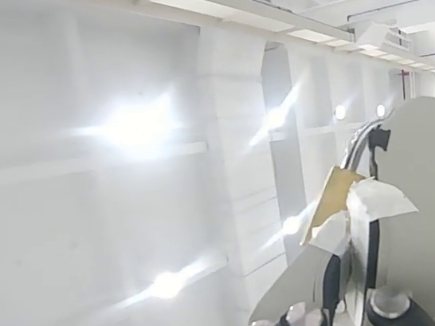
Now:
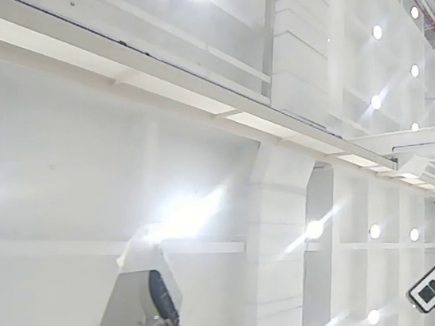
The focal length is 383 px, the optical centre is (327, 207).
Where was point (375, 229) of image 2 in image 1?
[340, 110]
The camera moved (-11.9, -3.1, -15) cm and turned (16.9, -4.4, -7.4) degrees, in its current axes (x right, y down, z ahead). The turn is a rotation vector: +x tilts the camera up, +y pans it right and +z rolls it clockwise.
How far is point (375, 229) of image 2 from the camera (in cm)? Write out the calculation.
In image 1: (340, 110)
Lens distortion: small
With the camera's turn undone = (340, 110) rotated by (-16.9, 4.4, 7.4) degrees = (374, 229)
Disparity in x = 374 - 375 = -1 px, too small to triangulate
Estimated depth ≈ 528.9 cm
